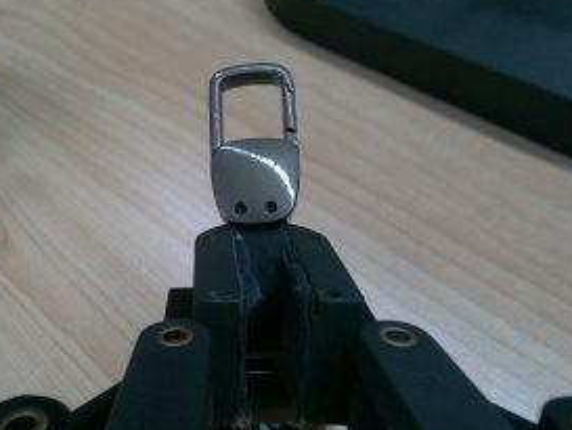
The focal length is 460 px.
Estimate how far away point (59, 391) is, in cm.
18.9
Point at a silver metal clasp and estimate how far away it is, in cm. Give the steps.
Location: (254, 164)
Edge pixels: (250, 63), (258, 223)
Apparent size = √((258 − 250)² + (223 − 63)²) = 160 px
Real size ≈ 3.5 cm
Distance from the camera = focal length × real size ÷ apparent size = 460 × 3.5 ÷ 160 = 10.1 cm
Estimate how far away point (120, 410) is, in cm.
5.5
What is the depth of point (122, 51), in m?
0.293
